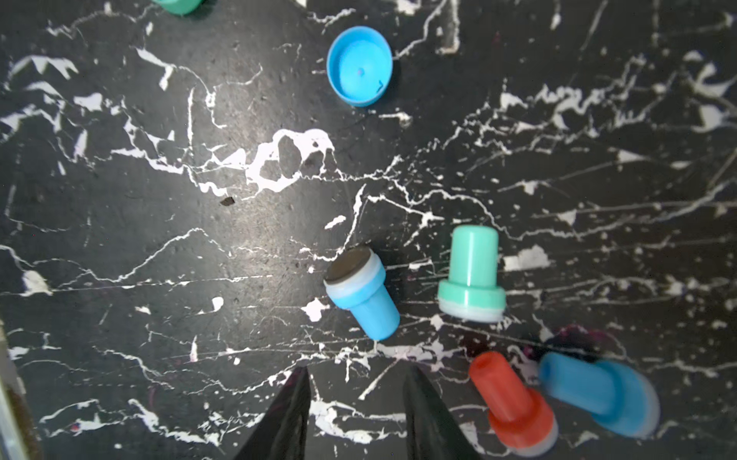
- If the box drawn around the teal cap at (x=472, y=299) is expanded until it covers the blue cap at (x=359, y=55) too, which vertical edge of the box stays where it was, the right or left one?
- right
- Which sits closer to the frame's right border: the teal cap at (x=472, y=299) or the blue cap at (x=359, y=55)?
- the teal cap
